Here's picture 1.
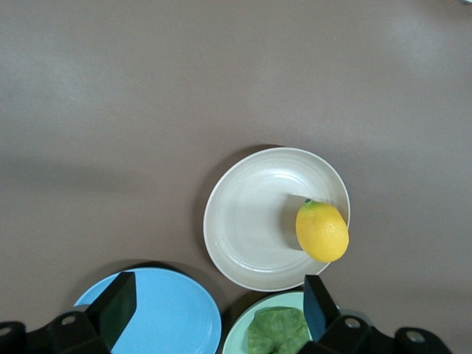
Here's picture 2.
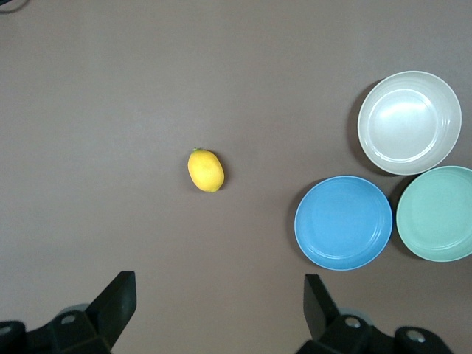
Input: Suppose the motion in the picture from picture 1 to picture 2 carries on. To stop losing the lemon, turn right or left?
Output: left
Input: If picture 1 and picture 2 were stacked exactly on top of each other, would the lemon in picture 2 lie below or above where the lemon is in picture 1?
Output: above
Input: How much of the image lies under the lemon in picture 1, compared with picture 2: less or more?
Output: less
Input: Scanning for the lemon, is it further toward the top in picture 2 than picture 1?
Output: yes
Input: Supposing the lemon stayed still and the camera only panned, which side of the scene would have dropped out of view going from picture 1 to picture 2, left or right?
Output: left
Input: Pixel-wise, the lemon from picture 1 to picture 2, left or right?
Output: left
